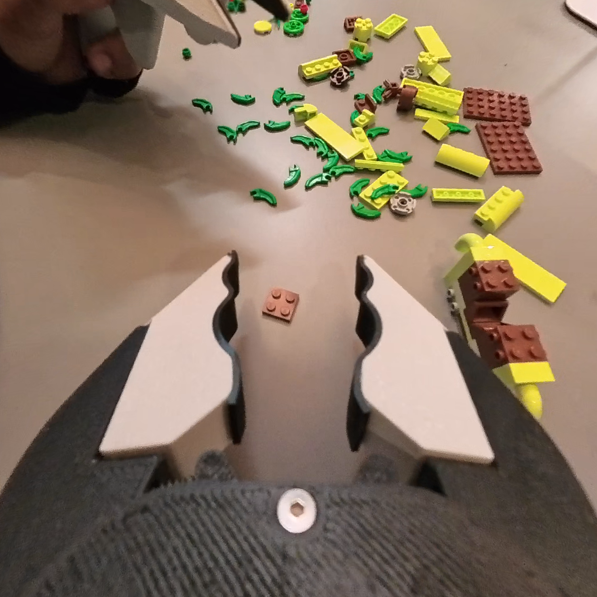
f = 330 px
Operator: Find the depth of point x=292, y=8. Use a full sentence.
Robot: Looking through the camera, point x=292, y=8 is about 29.9 cm away.
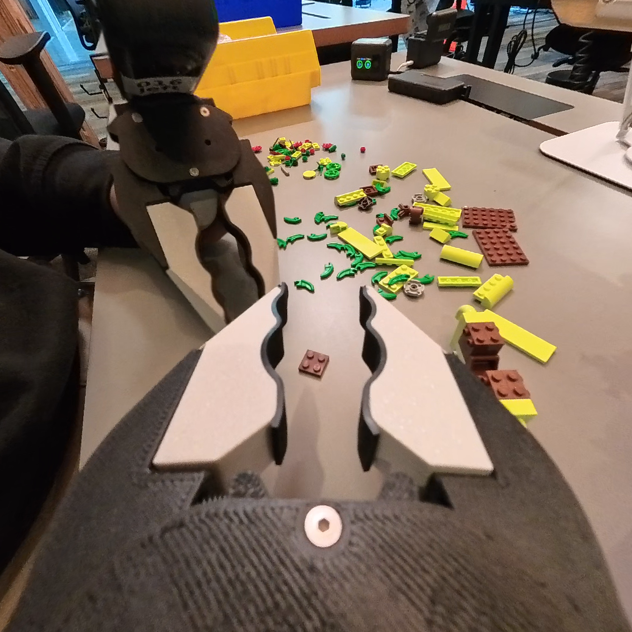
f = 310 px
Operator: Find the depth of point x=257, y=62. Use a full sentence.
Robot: Looking through the camera, point x=257, y=62 is about 48.1 cm away.
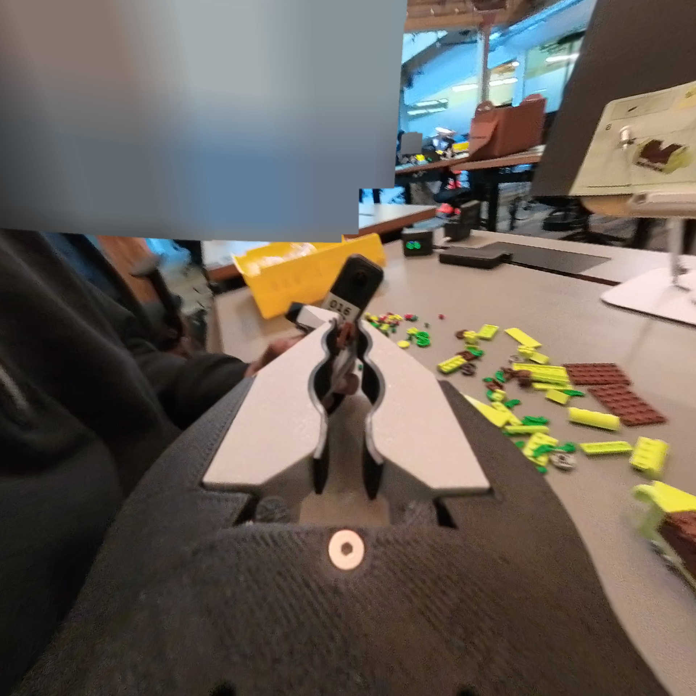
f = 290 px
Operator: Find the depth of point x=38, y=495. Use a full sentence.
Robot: Looking through the camera, point x=38, y=495 is about 13.7 cm away.
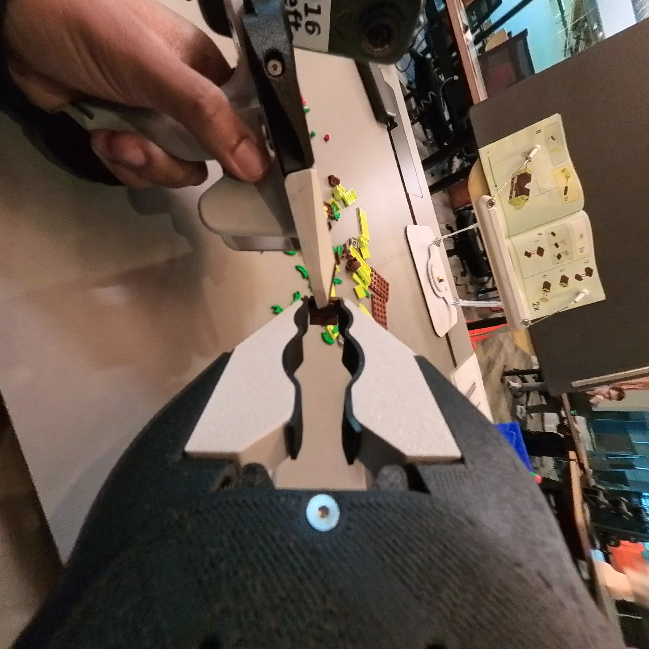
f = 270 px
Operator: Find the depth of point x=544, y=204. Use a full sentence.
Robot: Looking through the camera, point x=544, y=204 is about 39.1 cm away.
